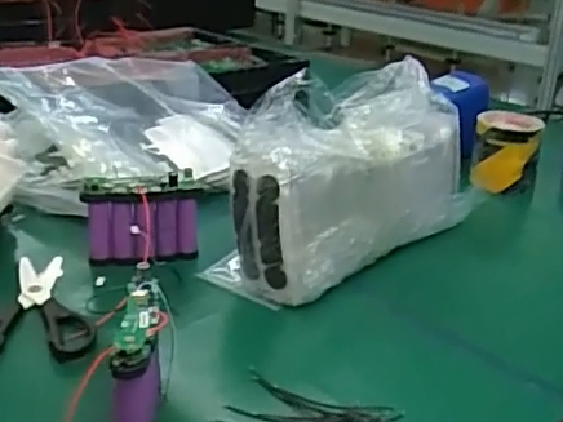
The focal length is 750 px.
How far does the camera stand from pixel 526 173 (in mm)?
1041

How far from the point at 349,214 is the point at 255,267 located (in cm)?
11.0

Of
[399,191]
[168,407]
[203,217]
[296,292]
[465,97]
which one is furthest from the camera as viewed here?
[465,97]

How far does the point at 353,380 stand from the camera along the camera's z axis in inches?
30.04

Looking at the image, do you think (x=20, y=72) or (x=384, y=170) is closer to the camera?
(x=384, y=170)

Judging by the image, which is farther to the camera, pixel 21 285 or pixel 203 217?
pixel 203 217

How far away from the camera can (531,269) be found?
36.61 inches

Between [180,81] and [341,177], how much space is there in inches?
17.11

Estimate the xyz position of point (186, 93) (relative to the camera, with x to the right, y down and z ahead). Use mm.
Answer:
(-138, -171, 1089)

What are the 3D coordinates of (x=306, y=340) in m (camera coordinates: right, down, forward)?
(0.025, 0.127, 0.734)

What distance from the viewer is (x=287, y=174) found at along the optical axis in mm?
685

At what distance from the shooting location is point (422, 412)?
79.0cm

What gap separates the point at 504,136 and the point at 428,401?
39.9 centimetres

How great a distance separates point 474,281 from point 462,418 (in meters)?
0.159

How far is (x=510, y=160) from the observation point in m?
1.016

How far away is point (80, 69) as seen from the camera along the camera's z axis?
1.039 meters

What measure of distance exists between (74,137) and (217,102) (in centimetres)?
27.1

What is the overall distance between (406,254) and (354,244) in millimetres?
106

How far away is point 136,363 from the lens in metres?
0.490

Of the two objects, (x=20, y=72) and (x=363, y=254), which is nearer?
(x=363, y=254)

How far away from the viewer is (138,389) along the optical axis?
50.3cm

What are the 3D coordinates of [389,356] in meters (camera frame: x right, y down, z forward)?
(0.113, 0.153, 0.785)

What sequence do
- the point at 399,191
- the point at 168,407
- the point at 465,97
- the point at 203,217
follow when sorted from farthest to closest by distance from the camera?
1. the point at 465,97
2. the point at 203,217
3. the point at 399,191
4. the point at 168,407
